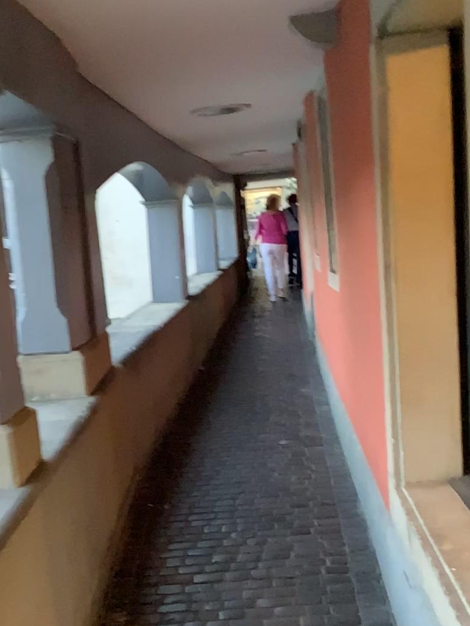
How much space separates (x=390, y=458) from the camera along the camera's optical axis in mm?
3331

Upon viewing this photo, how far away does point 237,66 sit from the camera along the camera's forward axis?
4.61m

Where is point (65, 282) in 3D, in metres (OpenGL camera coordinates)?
(-0.71, 0.13, -4.04)

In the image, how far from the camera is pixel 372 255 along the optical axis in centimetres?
314

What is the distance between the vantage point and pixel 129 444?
455 cm

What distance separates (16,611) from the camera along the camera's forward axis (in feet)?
7.34

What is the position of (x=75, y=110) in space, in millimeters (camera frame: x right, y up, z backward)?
(-663, 832, -4027)

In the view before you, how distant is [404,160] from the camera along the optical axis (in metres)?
3.01

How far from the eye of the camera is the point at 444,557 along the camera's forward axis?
2533 mm

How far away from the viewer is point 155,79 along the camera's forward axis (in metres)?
4.84

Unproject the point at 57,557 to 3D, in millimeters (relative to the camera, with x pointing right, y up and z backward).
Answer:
(-525, -720, -2772)

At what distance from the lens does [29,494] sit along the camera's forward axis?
8.63ft
